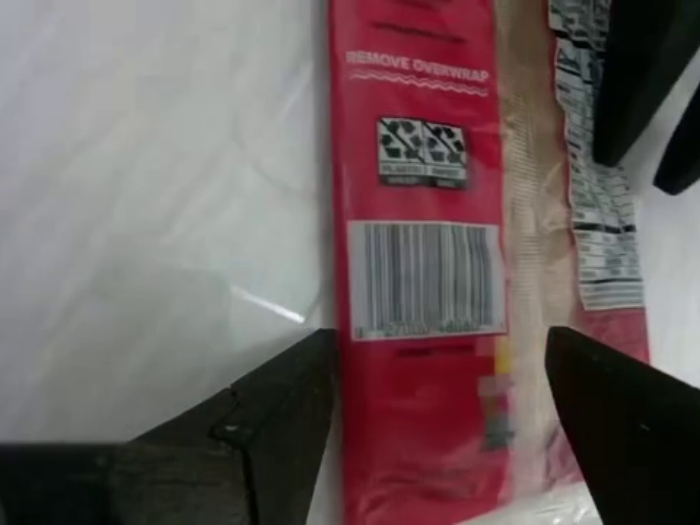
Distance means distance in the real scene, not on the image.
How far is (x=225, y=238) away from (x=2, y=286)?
0.040 meters

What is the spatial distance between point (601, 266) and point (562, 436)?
0.054m

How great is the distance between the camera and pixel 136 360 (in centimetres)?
9.7

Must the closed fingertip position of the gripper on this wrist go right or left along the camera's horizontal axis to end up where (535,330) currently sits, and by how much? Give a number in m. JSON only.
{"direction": "right", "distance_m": 0.032}

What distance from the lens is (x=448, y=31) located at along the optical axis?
0.125 meters

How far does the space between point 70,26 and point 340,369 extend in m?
0.091

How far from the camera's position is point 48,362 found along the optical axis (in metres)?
0.092

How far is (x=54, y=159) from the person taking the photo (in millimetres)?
97

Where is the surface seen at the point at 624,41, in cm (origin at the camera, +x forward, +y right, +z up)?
(13.5, 8.3, 6.7)

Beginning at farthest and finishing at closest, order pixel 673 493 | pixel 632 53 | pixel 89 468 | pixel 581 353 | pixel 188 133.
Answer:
pixel 632 53 > pixel 188 133 > pixel 581 353 > pixel 673 493 > pixel 89 468

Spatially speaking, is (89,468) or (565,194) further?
(565,194)

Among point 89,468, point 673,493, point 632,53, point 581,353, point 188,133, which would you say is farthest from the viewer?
point 632,53

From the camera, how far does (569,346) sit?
90 mm

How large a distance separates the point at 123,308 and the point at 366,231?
53 millimetres

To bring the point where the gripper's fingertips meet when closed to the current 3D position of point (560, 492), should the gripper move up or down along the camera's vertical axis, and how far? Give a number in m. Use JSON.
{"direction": "down", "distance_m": 0.047}

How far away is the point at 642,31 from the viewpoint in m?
0.131

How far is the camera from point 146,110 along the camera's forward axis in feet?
0.344

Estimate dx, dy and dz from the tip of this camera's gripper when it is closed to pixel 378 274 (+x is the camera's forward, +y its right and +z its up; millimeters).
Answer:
(2, -14, 16)

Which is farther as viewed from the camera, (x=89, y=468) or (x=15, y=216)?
(x=15, y=216)

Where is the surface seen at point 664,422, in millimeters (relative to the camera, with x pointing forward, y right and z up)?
(62, 44, -23)

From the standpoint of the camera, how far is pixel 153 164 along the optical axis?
0.104 metres

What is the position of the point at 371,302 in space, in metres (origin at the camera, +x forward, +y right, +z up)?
(0.109, 0.005, -0.009)

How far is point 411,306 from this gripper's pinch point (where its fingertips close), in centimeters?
1.1

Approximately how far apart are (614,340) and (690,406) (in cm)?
8.7

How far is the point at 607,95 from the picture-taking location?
14.2 centimetres

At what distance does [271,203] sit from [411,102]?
4.3 cm

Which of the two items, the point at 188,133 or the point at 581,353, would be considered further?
the point at 188,133
